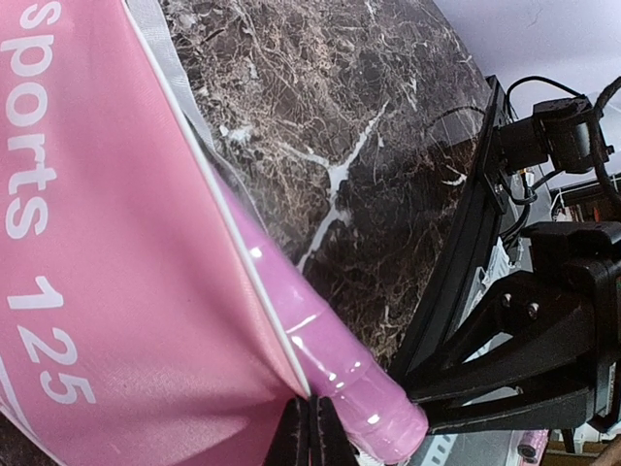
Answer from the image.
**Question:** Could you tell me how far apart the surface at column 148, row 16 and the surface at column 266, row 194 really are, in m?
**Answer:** 0.123

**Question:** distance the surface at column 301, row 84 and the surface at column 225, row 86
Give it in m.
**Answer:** 0.055

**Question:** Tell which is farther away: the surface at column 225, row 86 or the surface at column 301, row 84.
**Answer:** surface at column 301, row 84

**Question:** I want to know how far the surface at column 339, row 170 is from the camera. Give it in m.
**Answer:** 0.205

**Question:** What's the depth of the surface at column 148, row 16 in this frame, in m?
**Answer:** 0.144

